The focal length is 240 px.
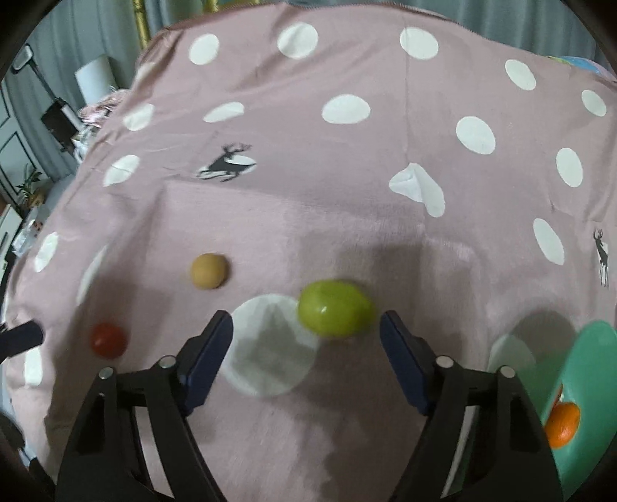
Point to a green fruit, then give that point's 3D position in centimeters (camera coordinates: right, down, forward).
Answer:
(334, 313), at (1.3, 3.3, 12.6)

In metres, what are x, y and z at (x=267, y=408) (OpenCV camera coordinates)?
(-0.027, 0.097, 0.122)

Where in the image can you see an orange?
[564, 424]

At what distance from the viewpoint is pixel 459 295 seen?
0.427ft

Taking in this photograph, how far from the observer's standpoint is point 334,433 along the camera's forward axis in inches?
4.34

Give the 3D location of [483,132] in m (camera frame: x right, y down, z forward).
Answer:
(0.262, -0.180, 0.250)

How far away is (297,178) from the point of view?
22.2 centimetres

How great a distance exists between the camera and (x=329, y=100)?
11.94 inches

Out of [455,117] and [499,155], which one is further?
[455,117]

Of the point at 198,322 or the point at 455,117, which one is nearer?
the point at 198,322

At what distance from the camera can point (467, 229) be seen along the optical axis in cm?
18.5

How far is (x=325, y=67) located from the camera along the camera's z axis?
0.298 meters

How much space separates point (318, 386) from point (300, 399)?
0.046ft

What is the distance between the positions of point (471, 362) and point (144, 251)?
0.839 ft

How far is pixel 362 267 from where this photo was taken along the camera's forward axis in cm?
15.8

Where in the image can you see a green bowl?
(590, 370)

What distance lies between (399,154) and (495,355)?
22.7 centimetres

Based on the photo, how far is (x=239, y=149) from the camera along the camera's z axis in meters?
0.261

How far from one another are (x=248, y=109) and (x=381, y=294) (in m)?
0.349

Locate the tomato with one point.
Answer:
[108,340]

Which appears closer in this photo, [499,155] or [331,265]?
[331,265]
